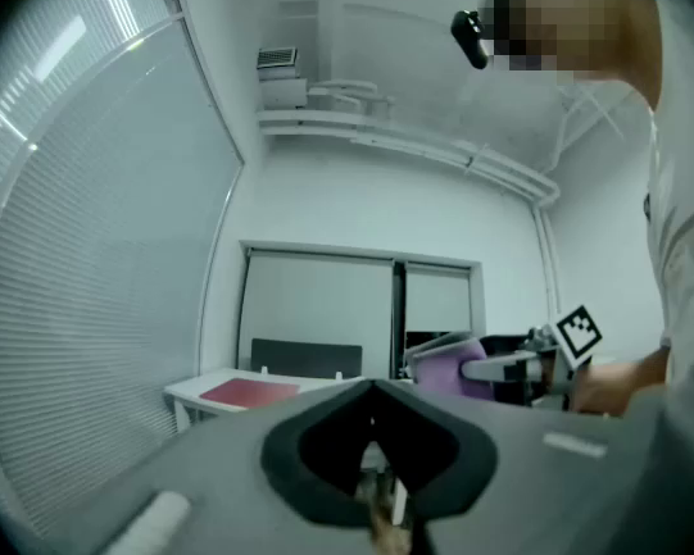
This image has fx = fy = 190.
**Work out how far point (186, 335) is from the camera's viewpoint. In m, please. A rough figure will do.**
1.1

**Work out how far point (416, 131) is from the camera's viewpoint. In m, please. A rough figure will do.**
1.6

**Work out how far point (334, 292) is from the camera's viewpoint. In m, please. A rough figure will do.**
1.8

**Work out how far point (479, 182) is from the camera's viewpoint. In m, please. A rough figure will do.**
2.1

**Work out how far point (194, 240) is from the camera's viewpoint. In m, please. A rough figure will do.**
1.1

**Work out how far point (406, 315) is from the camera's viewpoint. In m, please. A rough figure will do.**
1.8

**please estimate depth for point (226, 373)
In m, please. A rough figure will do.**
1.2

